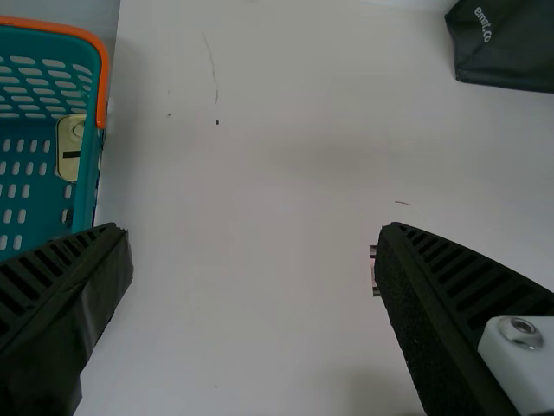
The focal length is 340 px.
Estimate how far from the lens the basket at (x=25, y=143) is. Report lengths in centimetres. 49.6 cm
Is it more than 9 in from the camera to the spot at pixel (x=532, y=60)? Yep
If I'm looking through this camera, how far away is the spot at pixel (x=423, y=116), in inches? 18.9 in
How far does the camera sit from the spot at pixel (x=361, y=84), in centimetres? 47.5 cm
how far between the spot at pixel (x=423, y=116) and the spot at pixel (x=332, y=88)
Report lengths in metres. 0.138 m
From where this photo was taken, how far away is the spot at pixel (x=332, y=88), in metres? 0.465 m
